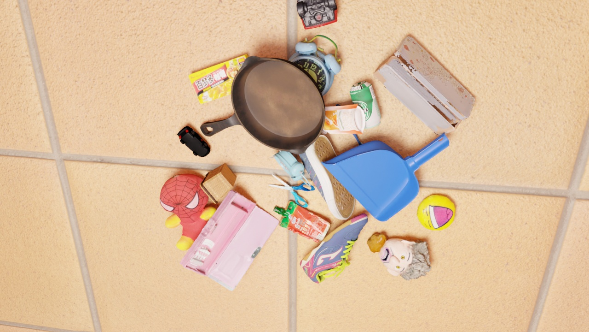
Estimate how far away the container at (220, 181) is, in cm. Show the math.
Opposite edges: (206, 194), (232, 171)
Actual span across the line of sight ~ 8.8 cm
Span in the image = sqrt((232 - 206)**2 + (194 - 171)**2) = 35 px
Focal length ~ 420 px
Distance = focal length * actual span / span in the image = 420 * 8.8 / 35 = 105.6 cm
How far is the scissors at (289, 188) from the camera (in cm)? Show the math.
Opposite edges: (272, 174), (314, 190)
Actual span across the line of sight ~ 11.4 cm
Span in the image = sqrt((314 - 272)**2 + (190 - 174)**2) = 45 px
Distance = focal length * actual span / span in the image = 420 * 11.4 / 45 = 106.4 cm
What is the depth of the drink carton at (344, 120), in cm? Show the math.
Opposite edges: (324, 119), (365, 119)
Actual span across the line of sight ~ 9.4 cm
Span in the image = 365 - 324 = 41 px
Distance = focal length * actual span / span in the image = 420 * 9.4 / 41 = 96.3 cm
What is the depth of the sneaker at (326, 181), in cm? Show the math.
Opposite edges: (312, 143), (347, 219)
Actual span across the line of sight ~ 20.7 cm
Span in the image = sqrt((347 - 312)**2 + (219 - 143)**2) = 84 px
Distance = focal length * actual span / span in the image = 420 * 20.7 / 84 = 103.5 cm
